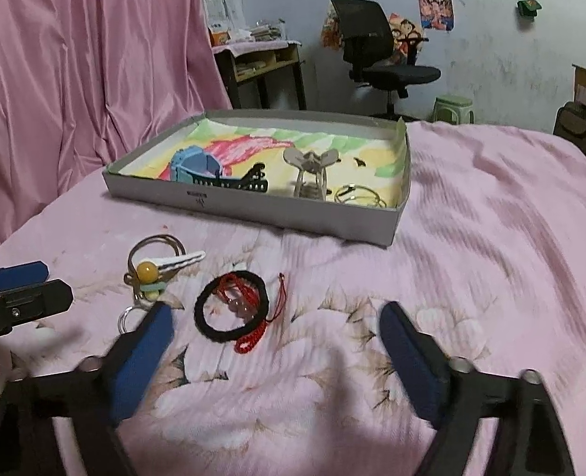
In camera coordinates, the green stool at (x=454, y=108) has a depth of 59.0 inches.
In this image, the depth of the desk at (x=262, y=66) is roughly 49.4 inches.
The difference in camera distance, the grey shallow box at (x=225, y=204) minus the yellow bead at (x=146, y=270), is 2.3 inches.
From the lens, the white clip at (x=178, y=261) is about 8.6 inches away.
